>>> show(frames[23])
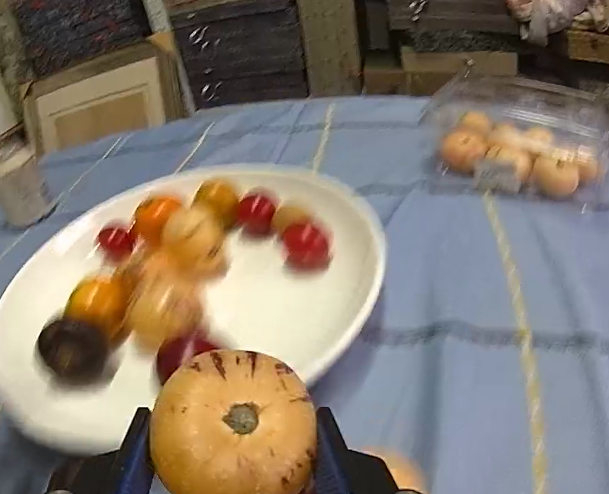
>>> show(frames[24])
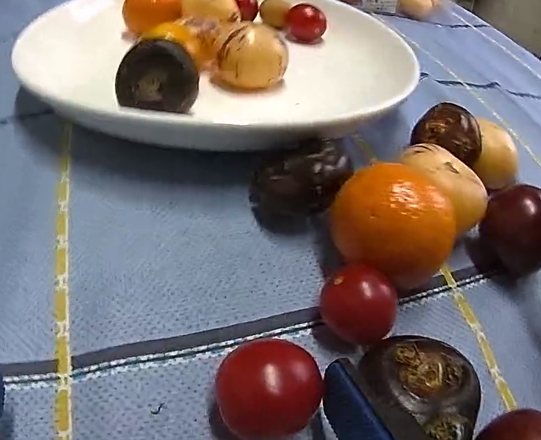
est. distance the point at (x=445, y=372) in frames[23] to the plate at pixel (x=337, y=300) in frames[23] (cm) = 7.2
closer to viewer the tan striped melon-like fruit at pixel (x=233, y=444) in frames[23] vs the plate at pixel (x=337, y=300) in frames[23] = tan striped melon-like fruit
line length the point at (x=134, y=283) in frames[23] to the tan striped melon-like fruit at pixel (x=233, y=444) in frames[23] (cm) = 17.1
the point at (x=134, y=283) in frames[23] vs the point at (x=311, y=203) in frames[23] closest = point at (x=134, y=283) in frames[23]
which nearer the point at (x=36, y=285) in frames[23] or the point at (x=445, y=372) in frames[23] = point at (x=445, y=372) in frames[23]
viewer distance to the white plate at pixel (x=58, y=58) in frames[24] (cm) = 24.1
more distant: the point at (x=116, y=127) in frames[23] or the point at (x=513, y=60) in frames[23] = point at (x=116, y=127) in frames[23]
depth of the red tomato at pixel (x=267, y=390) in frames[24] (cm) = 10.4
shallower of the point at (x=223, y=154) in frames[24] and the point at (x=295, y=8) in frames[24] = point at (x=223, y=154) in frames[24]
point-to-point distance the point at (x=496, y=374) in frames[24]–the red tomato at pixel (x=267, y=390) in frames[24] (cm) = 10.3
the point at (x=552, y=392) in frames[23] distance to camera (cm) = 18.5
